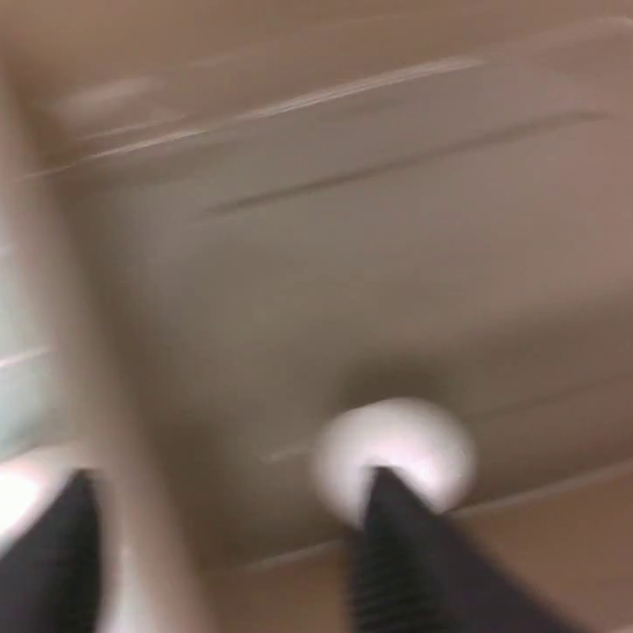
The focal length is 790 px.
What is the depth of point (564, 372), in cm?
29.3
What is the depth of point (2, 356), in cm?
28.1
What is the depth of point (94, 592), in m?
0.099
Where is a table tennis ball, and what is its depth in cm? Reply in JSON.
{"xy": [398, 433], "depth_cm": 25.6}
